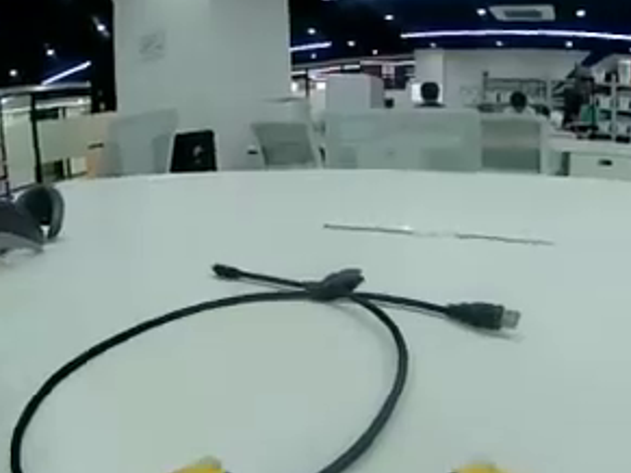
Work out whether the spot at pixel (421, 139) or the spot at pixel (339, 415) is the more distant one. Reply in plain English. The spot at pixel (421, 139) is the more distant one.
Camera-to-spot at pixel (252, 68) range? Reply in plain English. Around 3.29 m.
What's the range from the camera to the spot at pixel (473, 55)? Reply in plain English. 5.85 m.
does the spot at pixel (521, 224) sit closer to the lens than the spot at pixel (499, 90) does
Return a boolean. True
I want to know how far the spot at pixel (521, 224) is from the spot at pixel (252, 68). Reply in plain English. approx 3.10 m
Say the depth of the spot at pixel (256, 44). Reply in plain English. 3.28 m from the camera.
